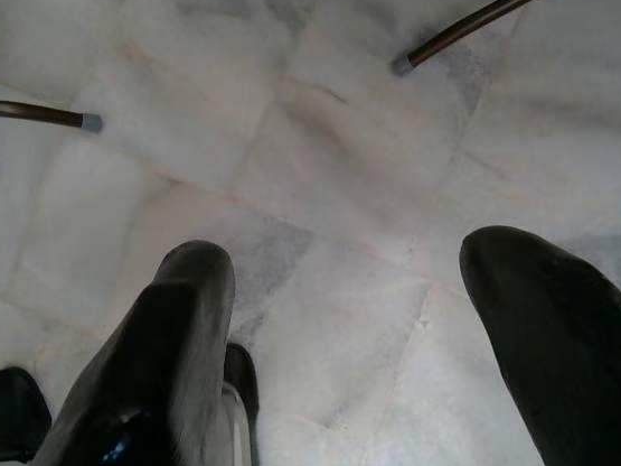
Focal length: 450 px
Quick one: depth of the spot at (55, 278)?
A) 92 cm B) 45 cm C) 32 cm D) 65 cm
D
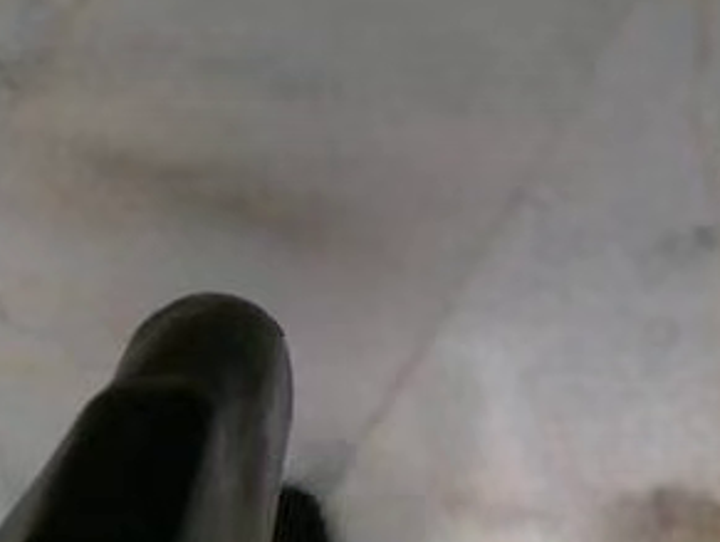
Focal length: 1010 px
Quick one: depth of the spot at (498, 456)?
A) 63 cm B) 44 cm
A
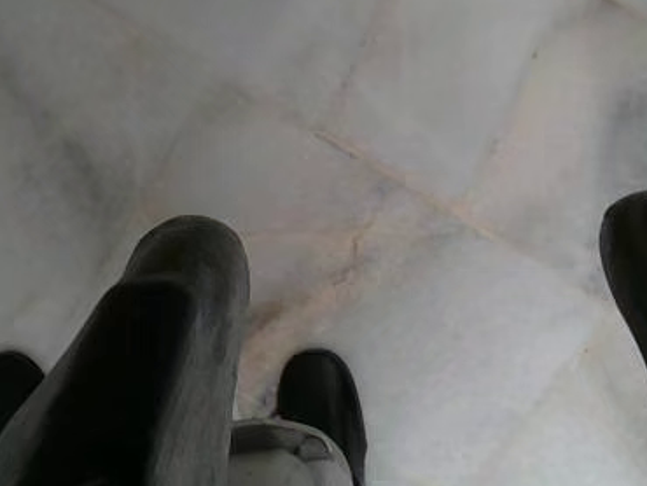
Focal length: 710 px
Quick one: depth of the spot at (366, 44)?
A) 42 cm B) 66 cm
B
